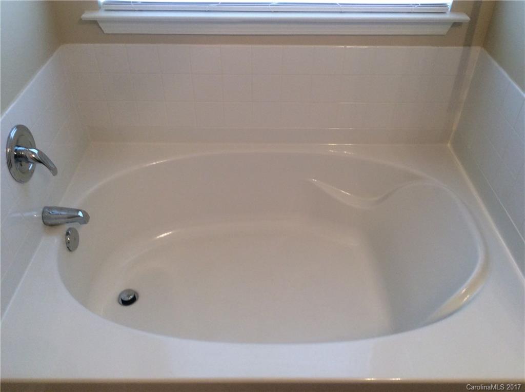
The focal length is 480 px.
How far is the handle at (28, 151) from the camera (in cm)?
139.9
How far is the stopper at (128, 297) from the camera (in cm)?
181.3
